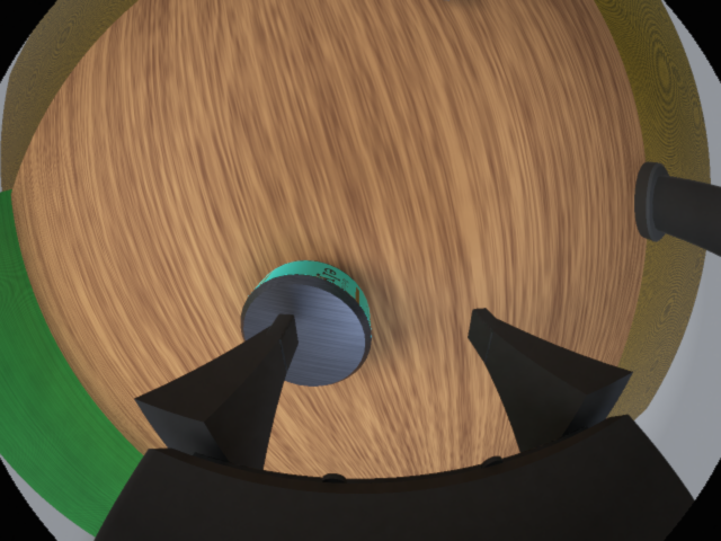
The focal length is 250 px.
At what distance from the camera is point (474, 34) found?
11.0cm

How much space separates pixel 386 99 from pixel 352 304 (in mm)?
127

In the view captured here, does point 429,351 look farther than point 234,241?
Yes

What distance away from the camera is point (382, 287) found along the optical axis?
0.173 metres

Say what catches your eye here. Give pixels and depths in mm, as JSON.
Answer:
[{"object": "can", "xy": [318, 319], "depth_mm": 141}]

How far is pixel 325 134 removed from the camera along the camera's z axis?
13.9cm

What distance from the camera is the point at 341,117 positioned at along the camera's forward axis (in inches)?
5.33

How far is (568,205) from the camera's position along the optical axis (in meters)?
0.151

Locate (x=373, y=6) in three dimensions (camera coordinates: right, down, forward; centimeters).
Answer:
(0.9, -18.1, 10.5)

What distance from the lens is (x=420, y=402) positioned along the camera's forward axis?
21.3 centimetres

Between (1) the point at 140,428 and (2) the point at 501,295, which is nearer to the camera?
(2) the point at 501,295

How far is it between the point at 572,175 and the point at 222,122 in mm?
266

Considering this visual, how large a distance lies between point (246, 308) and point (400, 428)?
201 millimetres

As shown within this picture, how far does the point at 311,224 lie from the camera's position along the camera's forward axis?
6.22 inches

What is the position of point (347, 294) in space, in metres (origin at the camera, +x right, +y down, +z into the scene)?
(-0.007, 0.013, 0.140)

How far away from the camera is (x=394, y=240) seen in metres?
0.162

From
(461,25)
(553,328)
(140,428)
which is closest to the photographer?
(461,25)

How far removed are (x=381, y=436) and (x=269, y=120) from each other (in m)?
0.304
